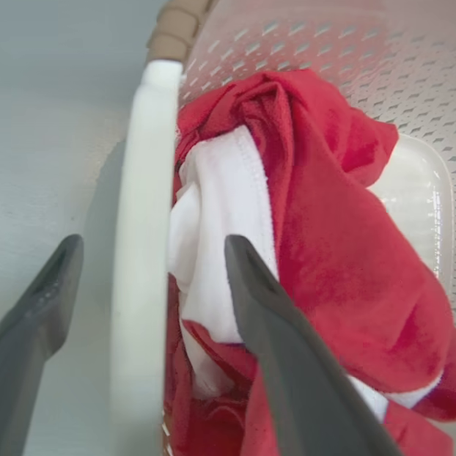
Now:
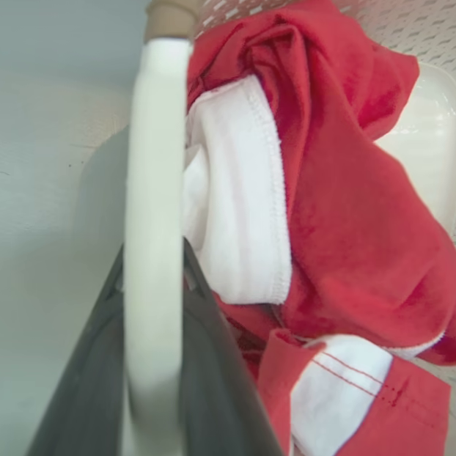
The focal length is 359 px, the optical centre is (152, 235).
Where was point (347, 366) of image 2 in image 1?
out of view
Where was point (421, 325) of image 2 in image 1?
moved
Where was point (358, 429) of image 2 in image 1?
out of view
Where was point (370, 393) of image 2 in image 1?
out of view
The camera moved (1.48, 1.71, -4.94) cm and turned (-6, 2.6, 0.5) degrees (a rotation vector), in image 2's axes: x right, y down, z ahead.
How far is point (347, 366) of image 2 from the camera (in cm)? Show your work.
Same point in image 1: out of view, so can't triangulate
Estimated depth ≈ 13.3 cm
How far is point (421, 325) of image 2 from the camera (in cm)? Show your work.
Same point in image 1: it moved, so can't triangulate
Estimated depth ≈ 13.7 cm
